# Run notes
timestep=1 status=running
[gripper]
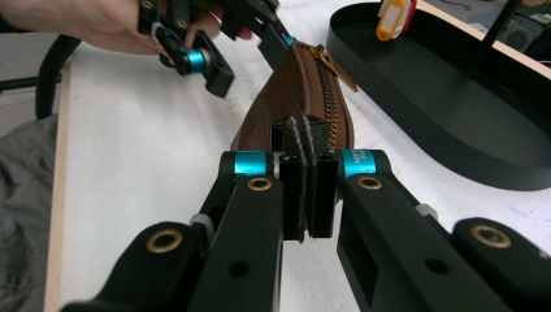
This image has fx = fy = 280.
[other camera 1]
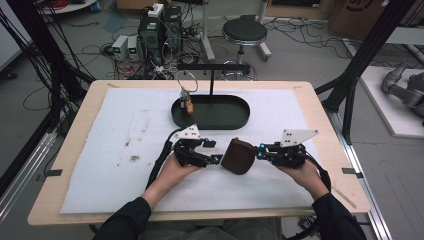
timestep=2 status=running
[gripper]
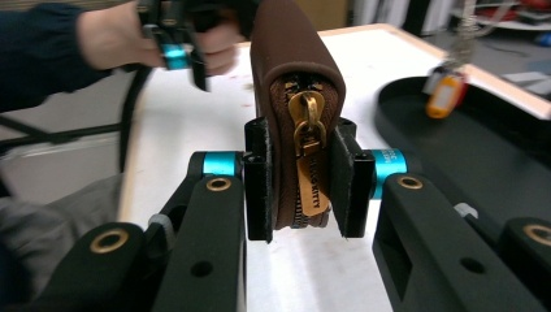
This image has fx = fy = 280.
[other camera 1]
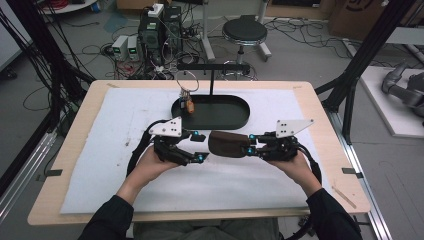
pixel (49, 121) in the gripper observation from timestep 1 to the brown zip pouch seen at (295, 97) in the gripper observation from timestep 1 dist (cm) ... 39
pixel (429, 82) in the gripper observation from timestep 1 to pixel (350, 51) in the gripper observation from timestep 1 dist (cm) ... 10
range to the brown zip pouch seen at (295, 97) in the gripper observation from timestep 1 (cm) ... 13
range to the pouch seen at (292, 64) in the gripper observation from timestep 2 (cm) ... 9
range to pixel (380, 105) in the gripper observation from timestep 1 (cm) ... 28
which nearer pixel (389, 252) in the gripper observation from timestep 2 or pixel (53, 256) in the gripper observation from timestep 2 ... pixel (389, 252) in the gripper observation from timestep 2
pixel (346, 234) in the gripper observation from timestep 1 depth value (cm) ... 8
